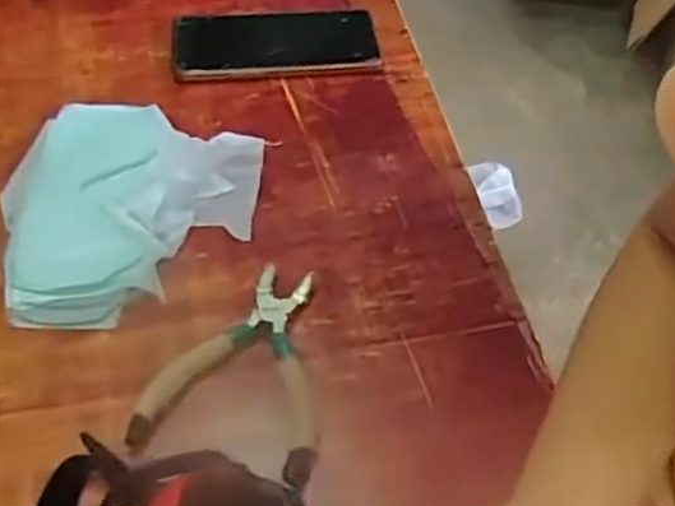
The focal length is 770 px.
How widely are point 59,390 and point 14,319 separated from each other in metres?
0.050

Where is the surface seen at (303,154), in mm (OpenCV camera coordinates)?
(-24, -68, 533)

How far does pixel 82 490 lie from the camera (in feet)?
1.223

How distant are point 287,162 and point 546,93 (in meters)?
1.306

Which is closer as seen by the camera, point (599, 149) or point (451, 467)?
point (451, 467)

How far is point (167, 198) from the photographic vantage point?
1.517 ft

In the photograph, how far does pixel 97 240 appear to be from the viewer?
45.4cm

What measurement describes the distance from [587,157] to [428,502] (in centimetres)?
131.8

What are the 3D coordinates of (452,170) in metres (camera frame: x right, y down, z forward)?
(0.078, -0.056, 0.516)

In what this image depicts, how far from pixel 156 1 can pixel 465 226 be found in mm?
336

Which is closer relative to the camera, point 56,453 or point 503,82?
point 56,453

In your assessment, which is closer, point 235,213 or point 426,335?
point 426,335

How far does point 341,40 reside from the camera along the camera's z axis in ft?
1.970

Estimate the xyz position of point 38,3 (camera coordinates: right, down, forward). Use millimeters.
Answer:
(-246, -207, 645)

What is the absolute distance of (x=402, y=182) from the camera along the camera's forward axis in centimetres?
51.0

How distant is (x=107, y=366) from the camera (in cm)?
42.8

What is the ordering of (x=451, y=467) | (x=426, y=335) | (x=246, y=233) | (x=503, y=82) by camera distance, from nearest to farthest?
(x=451, y=467)
(x=426, y=335)
(x=246, y=233)
(x=503, y=82)

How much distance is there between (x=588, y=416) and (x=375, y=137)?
26.3 centimetres

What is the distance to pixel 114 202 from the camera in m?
0.471

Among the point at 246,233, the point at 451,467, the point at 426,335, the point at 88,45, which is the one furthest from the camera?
the point at 88,45

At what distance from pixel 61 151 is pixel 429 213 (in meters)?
0.243

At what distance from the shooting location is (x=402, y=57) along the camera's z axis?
23.60 inches

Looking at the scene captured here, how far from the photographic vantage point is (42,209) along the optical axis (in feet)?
1.578
